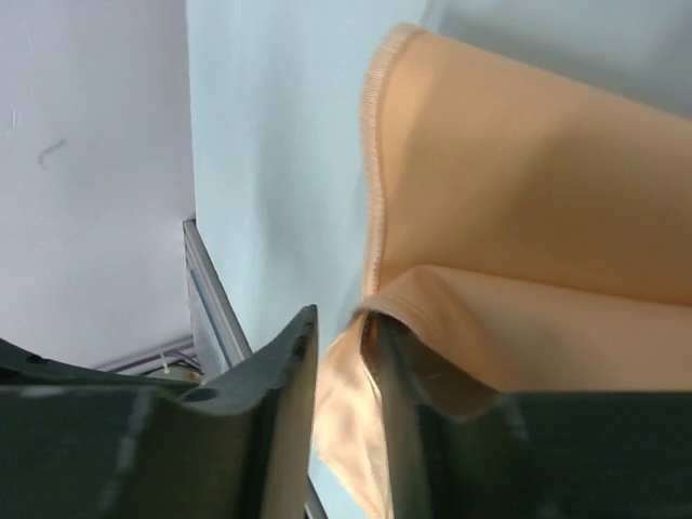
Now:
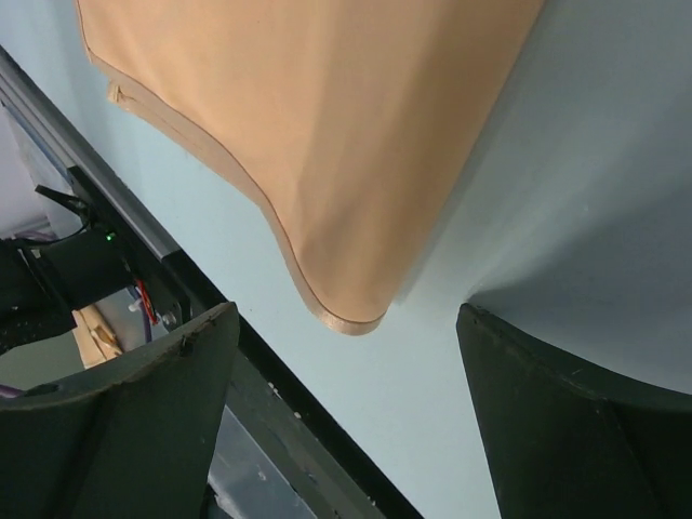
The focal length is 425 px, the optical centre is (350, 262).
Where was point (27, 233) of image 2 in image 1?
[173, 353]
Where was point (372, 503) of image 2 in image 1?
out of view
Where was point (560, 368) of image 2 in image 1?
on the gripper
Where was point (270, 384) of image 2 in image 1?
out of view
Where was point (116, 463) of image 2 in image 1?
on the gripper
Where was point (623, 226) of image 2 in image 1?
out of view
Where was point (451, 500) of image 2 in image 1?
out of view
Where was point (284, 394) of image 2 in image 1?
out of view
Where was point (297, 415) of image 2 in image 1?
out of view
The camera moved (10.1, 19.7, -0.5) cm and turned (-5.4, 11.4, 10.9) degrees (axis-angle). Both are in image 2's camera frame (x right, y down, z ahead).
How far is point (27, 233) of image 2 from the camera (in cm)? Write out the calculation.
Same point in image 1: (173, 353)
Lens distortion: small
Without the rotation = (173, 353) rotated by (5.4, -11.4, -10.9) degrees = (88, 362)
Disparity in y = 362 − 233 = 129 px
Pixels from centre = 362 − 262 = 100 px
Depth = (focal length × move down − pixels from centre × move ahead) ÷ disparity = (425 × 19.7 − 100 × (-0.5)) ÷ 129 = (8372.5 − (-50)) ÷ 129 = 8422.5 ÷ 129 = 65.3 cm
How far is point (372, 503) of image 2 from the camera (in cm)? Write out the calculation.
Same point in image 1: out of view, so can't triangulate
Estimated depth ≈ 28.5 cm
